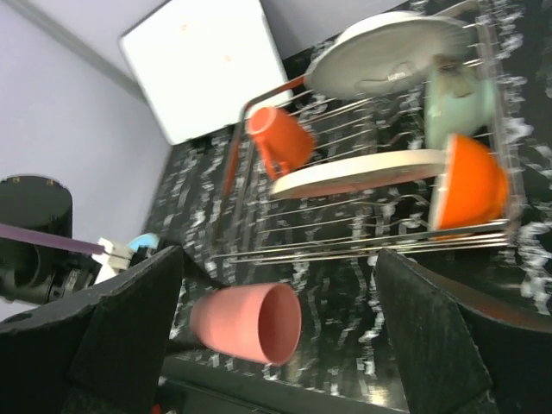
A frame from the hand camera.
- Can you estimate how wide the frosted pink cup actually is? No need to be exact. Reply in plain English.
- Best guess: 7 cm.
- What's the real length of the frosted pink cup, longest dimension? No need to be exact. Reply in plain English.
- 12 cm end to end.
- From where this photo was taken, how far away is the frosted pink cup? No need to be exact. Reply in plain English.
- Roughly 30 cm.
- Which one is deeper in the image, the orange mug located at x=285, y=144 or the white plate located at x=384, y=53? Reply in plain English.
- Probably the orange mug.
